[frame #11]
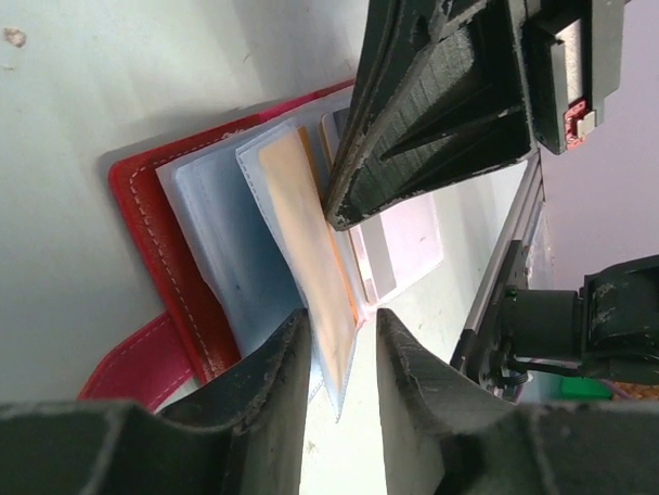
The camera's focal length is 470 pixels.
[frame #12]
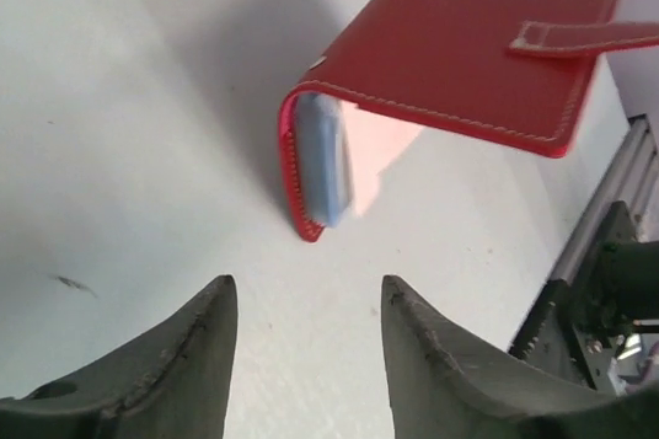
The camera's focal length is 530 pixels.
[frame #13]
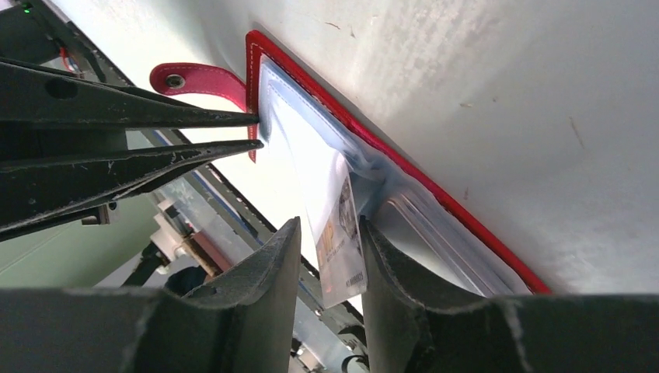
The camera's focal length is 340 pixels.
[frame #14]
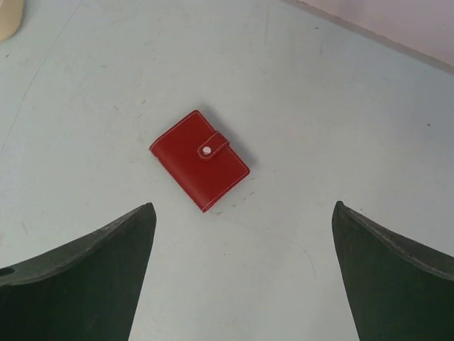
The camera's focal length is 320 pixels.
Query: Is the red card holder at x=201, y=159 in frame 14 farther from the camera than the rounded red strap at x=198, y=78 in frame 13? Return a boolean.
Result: True
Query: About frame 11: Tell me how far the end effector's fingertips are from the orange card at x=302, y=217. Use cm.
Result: 3.8
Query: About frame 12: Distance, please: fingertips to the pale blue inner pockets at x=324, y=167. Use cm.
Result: 5.1
